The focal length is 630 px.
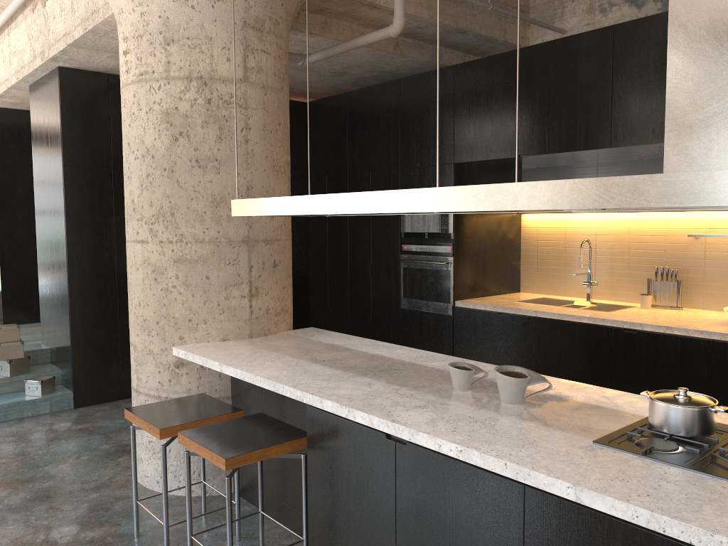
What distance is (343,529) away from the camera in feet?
8.24

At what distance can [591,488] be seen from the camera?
5.54ft

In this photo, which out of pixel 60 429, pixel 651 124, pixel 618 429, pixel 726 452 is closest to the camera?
pixel 726 452

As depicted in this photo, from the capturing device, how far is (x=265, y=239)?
3927mm

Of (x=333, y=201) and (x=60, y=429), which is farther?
(x=60, y=429)

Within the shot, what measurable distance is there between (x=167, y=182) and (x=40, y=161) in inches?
120

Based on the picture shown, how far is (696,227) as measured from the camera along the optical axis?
16.4ft

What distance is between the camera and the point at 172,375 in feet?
12.5

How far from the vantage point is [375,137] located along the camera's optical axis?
629 centimetres

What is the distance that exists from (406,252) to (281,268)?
221cm

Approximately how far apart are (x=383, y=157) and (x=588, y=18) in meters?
2.21

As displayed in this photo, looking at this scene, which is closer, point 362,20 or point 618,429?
point 618,429

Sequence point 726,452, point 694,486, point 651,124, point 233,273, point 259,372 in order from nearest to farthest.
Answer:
1. point 694,486
2. point 726,452
3. point 259,372
4. point 233,273
5. point 651,124

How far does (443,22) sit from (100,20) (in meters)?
2.68

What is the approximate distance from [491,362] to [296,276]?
8.87ft

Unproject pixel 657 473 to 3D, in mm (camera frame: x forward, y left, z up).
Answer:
(1784, -832, -568)

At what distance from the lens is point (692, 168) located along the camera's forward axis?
1708 millimetres

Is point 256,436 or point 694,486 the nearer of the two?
point 694,486

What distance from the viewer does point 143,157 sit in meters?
3.77

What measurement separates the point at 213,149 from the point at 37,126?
10.9 ft

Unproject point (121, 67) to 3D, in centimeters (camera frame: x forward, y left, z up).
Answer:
(391, 150, 127)

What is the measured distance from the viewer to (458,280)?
5682 mm

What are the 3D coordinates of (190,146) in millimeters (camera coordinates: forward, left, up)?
(3684, 1016, 742)
